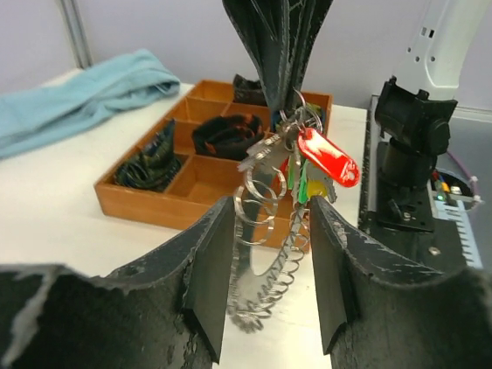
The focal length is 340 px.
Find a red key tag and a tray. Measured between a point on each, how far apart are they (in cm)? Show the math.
Red key tag: at (316, 148), depth ~ 18.6 cm
Tray: at (205, 178), depth ~ 46.9 cm
Gap across the image ~ 12.3 cm
Depth gap = 46.9 - 18.6 = 28.3 cm
Distance = sqrt(gap across the image**2 + depth gap**2) = sqrt(12.3**2 + 28.3**2) = 30.9 cm
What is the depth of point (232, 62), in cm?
78.4
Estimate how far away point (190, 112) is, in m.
0.614
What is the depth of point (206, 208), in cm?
37.8
